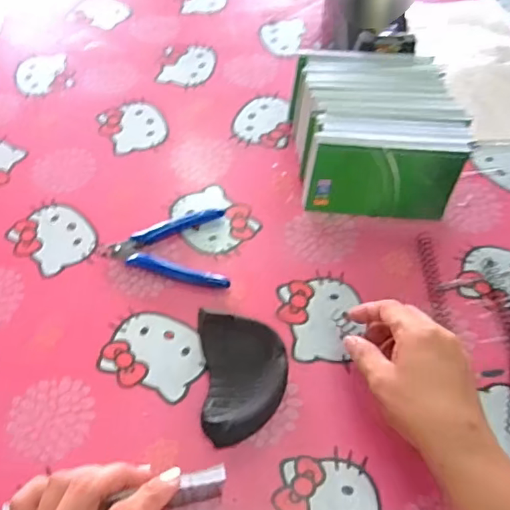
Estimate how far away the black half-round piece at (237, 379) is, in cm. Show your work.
Edge pixels: (228, 313), (232, 446)
Actual size across the line of sight ≈ 10.6 cm
Size in pixels = √((232 − 228)² + (446 − 313)²) = 133 px
Focal length ≈ 510 px
Depth = focal length × actual size ÷ size in pixels = 510 × 10.6 ÷ 133 = 40.6 cm
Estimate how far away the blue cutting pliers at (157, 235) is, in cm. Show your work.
Edge pixels: (108, 252), (230, 285)
Actual size across the line of sight ≈ 12.1 cm
Size in pixels = √((230 − 108)² + (285 − 252)²) = 126 px
Depth = focal length × actual size ÷ size in pixels = 510 × 12.1 ÷ 126 = 49.0 cm
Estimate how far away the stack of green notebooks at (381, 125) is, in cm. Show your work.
Edge pixels: (291, 137), (474, 138)
Actual size across the line of sight ≈ 18.2 cm
Size in pixels = √((474 − 291)² + (138 − 137)²) = 183 px
Depth = focal length × actual size ÷ size in pixels = 510 × 18.2 ÷ 183 = 50.7 cm
